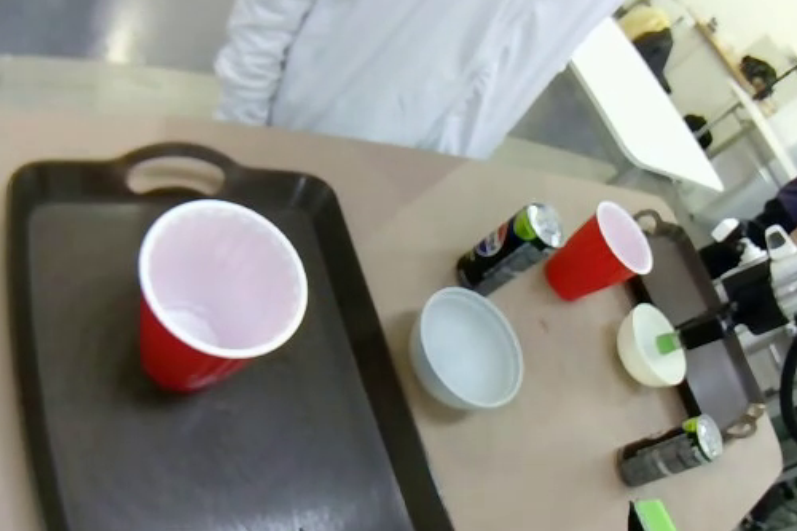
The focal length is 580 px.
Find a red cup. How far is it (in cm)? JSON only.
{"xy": [608, 251], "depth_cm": 63.8}
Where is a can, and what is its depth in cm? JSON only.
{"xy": [530, 235], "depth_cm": 52.8}
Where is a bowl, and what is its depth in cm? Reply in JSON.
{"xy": [466, 346], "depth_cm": 54.8}
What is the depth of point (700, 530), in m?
0.685
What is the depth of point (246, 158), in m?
0.496
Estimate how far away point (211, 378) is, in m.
0.332
